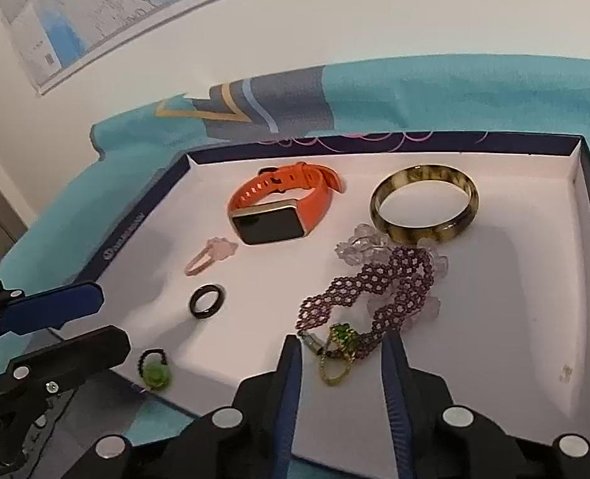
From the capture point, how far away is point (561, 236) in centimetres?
16.0

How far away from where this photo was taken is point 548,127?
0.767 feet

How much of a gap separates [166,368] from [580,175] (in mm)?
246

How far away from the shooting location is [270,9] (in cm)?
30.9

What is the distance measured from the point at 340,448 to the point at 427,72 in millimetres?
265

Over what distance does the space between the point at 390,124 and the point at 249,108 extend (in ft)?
0.487

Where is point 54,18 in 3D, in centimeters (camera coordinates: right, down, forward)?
(-38.2, -33.8, 44.0)

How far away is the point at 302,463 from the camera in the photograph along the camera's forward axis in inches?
5.26

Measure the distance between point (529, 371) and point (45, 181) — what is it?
1141 millimetres

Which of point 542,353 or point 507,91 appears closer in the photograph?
point 542,353

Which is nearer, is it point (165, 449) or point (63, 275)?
point (165, 449)

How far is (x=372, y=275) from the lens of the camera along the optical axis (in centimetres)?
17.3

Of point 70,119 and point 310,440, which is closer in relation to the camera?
point 310,440

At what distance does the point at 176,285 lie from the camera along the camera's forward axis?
0.783 feet

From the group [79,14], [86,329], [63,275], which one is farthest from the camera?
[79,14]

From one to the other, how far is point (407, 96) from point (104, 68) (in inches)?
16.96

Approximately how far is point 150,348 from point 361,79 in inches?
10.11

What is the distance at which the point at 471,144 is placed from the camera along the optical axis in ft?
0.663

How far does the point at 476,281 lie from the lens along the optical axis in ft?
0.534

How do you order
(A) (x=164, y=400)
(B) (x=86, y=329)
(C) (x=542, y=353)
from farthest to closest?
(B) (x=86, y=329), (A) (x=164, y=400), (C) (x=542, y=353)

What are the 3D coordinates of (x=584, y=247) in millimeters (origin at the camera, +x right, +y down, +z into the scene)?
(138, 3, 148)

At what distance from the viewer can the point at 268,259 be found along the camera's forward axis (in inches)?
8.84

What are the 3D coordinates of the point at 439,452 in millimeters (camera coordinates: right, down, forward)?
(28, 44, 66)
